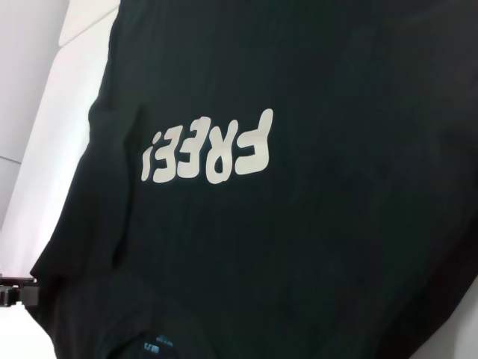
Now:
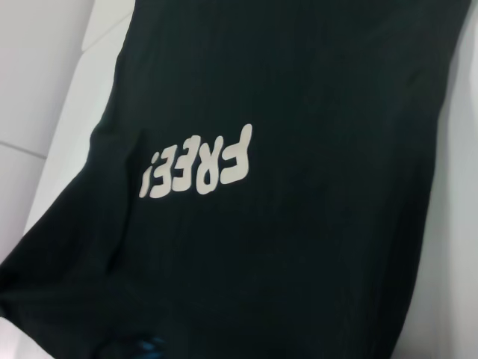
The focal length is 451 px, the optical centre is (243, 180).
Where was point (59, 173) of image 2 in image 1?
[37, 183]
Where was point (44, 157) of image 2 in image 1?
[19, 162]
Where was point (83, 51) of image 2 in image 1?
[60, 47]
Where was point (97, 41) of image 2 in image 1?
[77, 37]
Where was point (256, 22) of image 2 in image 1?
[270, 42]
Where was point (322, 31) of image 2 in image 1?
[358, 64]
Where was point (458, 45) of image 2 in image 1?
out of view
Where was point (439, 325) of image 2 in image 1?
out of view
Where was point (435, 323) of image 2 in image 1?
out of view
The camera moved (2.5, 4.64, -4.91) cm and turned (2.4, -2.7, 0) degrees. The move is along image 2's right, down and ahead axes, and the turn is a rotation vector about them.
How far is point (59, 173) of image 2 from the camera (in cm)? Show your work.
Match in image 1: (37, 183)
Lens distortion: small
Corrected for the turn = (37, 183) rotated by (-2.4, 2.7, 0) degrees = (62, 202)
Shift in y = 202 - 173 = 29 px
Pixels from centre = 202 - 180 = 22 px
Depth = (focal length * move down - pixels from centre * move ahead) / shift = (451 * 4.64 - 22 * (-4.91)) / 29 = (2092.64 - (-108.02)) / 29 = 2200.66 / 29 = 75.9 cm
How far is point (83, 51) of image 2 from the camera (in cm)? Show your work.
Match in image 1: (60, 47)
Lens distortion: small
Corrected for the turn = (60, 47) rotated by (-2.4, 2.7, 0) degrees = (86, 69)
Shift in y = 69 - 51 = 18 px
Pixels from centre = 69 - 180 = -111 px
Depth = (focal length * move down - pixels from centre * move ahead) / shift = (451 * 4.64 - (-111) * (-4.91)) / 18 = (2092.64 - 545.01) / 18 = 1547.63 / 18 = 86.0 cm
